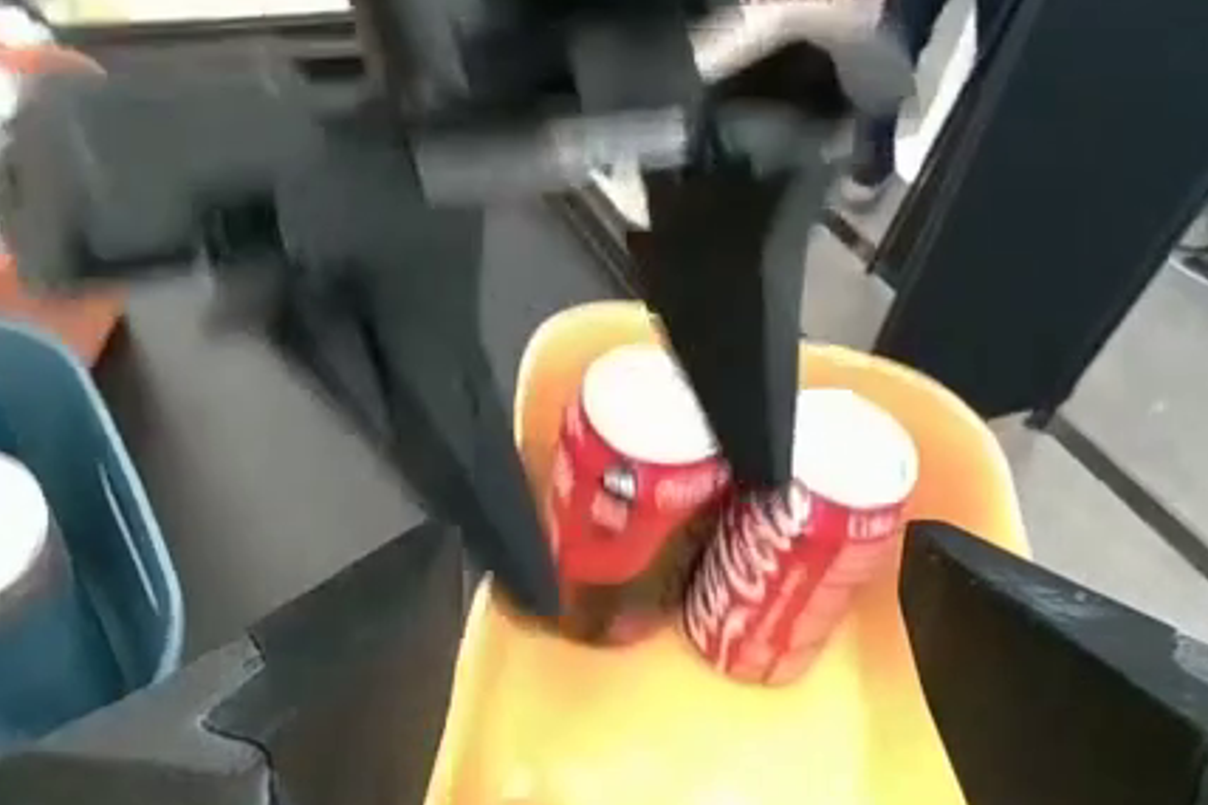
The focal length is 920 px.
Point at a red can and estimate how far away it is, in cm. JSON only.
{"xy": [642, 475], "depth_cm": 31.7}
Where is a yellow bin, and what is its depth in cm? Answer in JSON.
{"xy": [771, 797], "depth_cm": 35.7}
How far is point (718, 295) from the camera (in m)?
0.21
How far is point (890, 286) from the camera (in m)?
1.98
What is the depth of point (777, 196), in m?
0.20
